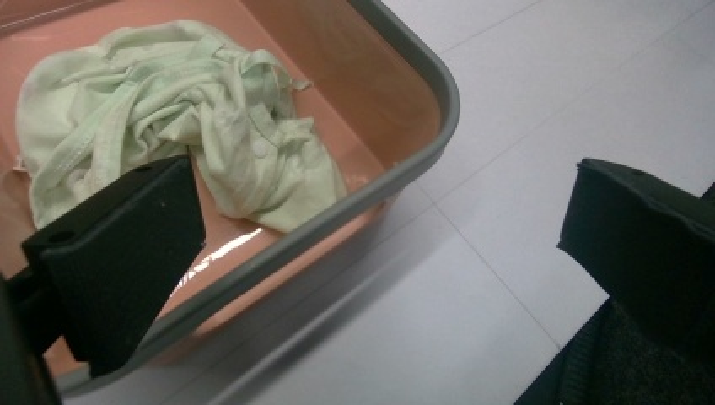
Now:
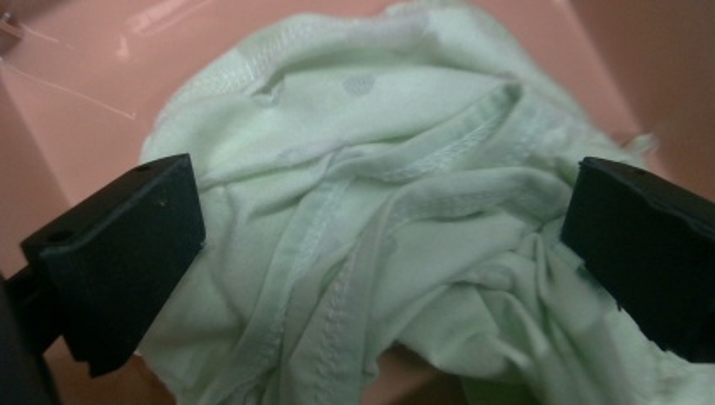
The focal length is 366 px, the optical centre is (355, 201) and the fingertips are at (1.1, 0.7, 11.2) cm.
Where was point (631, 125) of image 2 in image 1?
[303, 76]
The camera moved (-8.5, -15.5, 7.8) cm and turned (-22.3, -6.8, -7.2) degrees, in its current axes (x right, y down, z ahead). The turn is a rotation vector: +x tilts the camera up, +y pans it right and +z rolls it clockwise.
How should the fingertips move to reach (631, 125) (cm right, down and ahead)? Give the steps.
In image 1: (303, 76)
Lens distortion: small
Corrected for the turn = (303, 76) rotated by (22.3, 6.8, 7.2) degrees = (370, -121)
Shift in x = 370 - 631 = -261 px
Pixels from centre = 370 - 355 = 15 px
Depth = (focal length * move right - pixels from centre * move ahead) / shift = (366 * (-8.5) - 15 * 7.8) / (-261) = (-3111 - 117) / (-261) = -3228 / (-261) = 12.4 cm
Right of the camera: about 9.5 cm
Down from the camera: about -2.6 cm
From the fingertips = (right, down, depth) - fingertips = (9.5, -2.6, 12.4) - (1.1, 0.7, 11.2) = (8.4, -3.3, 1.2) cm
Between the fingers? no
